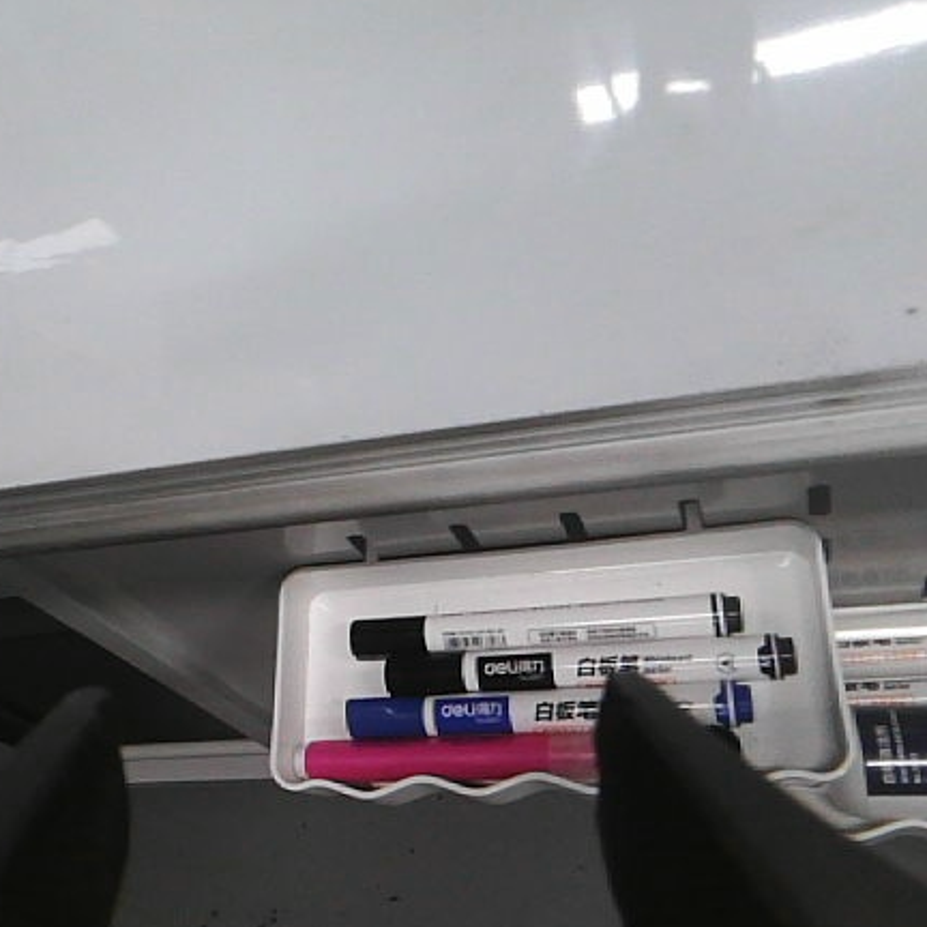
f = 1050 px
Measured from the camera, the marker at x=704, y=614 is 14.4 inches away.
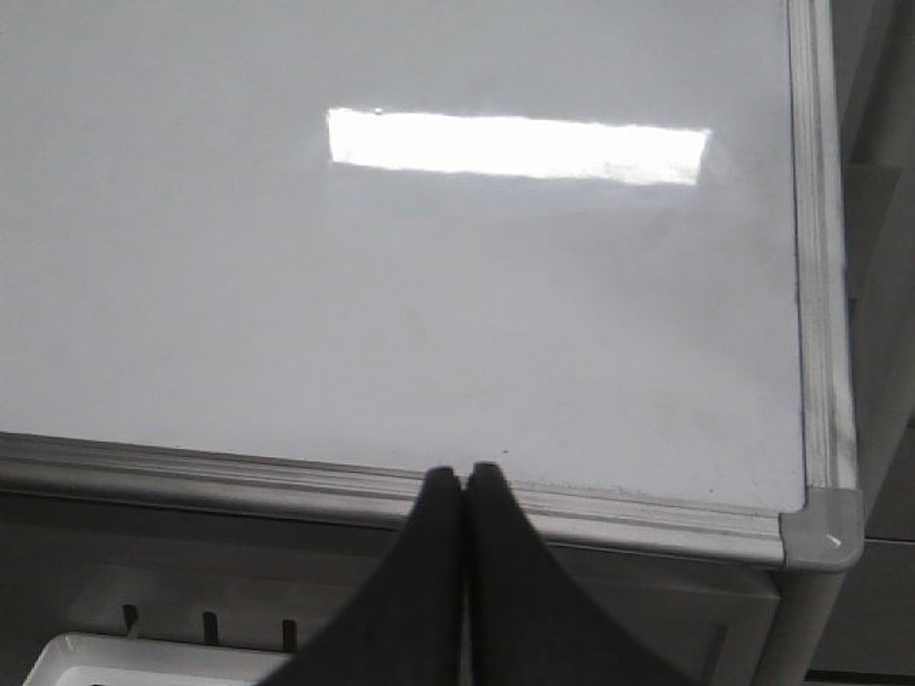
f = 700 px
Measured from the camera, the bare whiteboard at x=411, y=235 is 11.6 inches away.
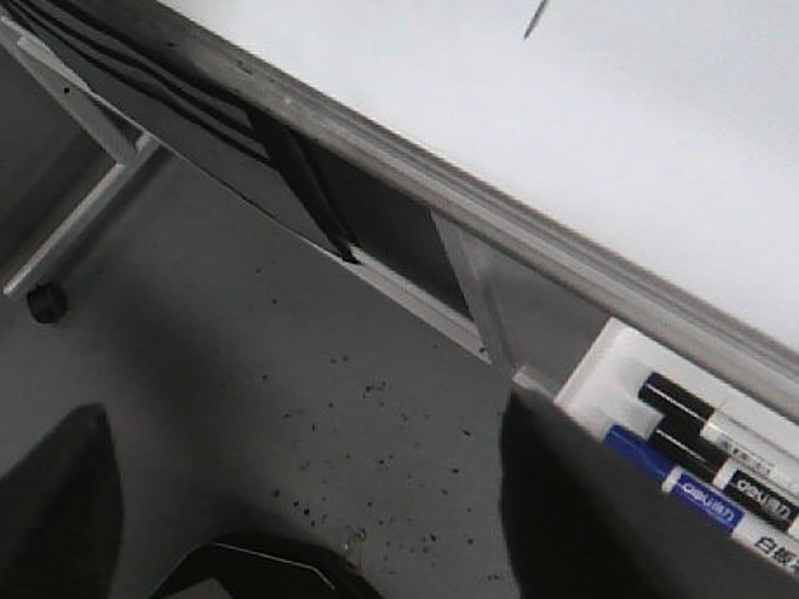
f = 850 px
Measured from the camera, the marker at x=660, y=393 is 15.6 inches away.
